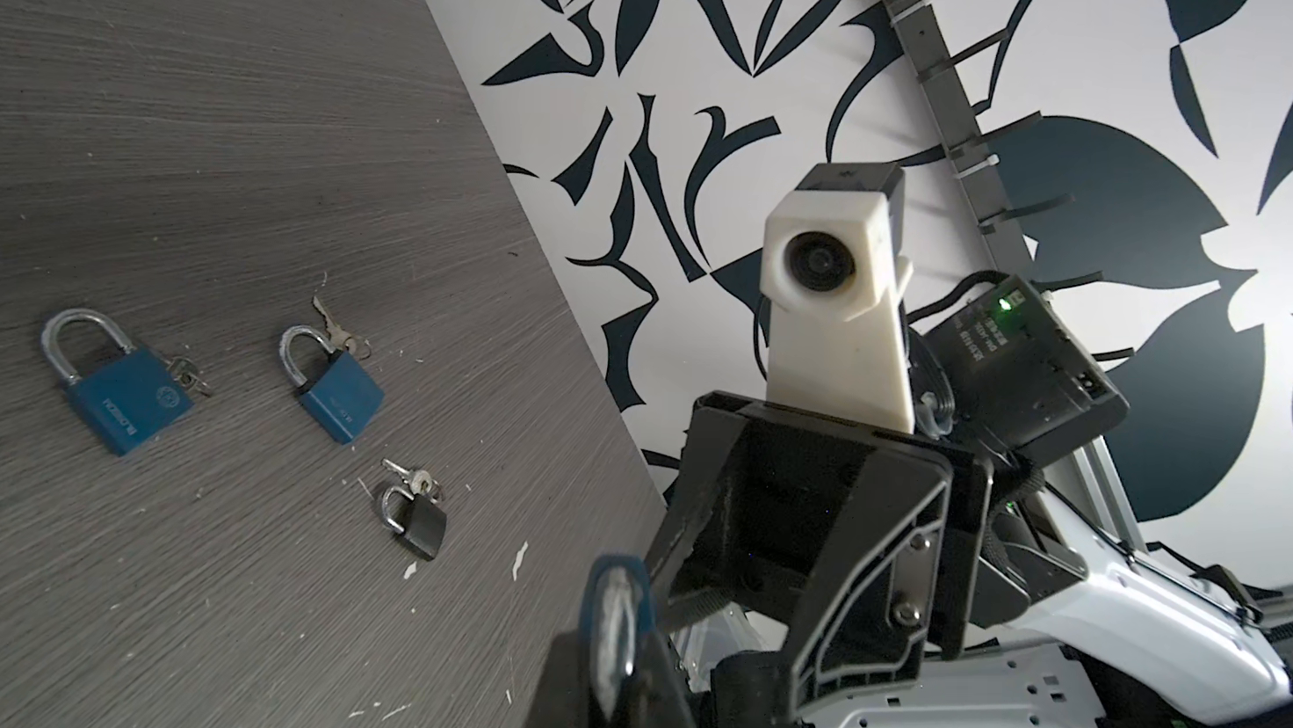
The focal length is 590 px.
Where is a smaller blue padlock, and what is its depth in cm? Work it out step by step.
Position in the image: (343, 398)
Edges: (283, 334), (367, 422)
Size in pixels = √((367 − 283)² + (422 − 334)²) = 122 px
True size ≈ 7.2 cm
Distance from the camera = focal length × true size / size in pixels = 590 × 7.2 / 122 = 34.8 cm
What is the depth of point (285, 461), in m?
0.33
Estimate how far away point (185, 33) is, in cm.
38.0
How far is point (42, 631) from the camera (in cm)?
22.5
